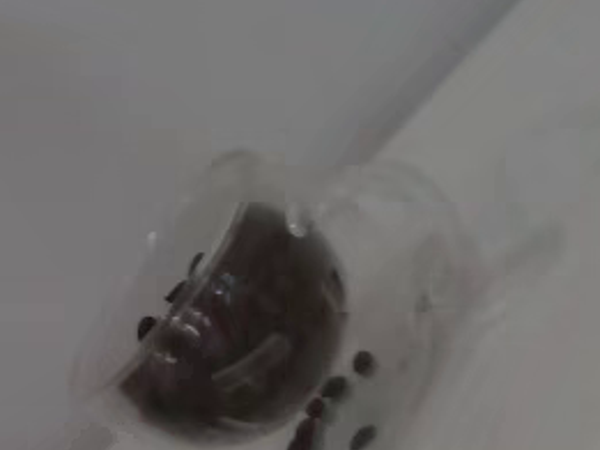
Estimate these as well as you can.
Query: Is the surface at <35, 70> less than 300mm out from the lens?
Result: Nope.
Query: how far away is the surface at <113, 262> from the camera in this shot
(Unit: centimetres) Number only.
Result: 60.1
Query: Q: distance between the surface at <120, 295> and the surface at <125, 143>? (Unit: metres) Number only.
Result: 0.066
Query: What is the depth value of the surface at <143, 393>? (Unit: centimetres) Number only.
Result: 40.9
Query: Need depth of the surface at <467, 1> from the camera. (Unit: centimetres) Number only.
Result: 56.4
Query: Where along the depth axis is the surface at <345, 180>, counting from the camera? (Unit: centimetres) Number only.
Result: 57.8
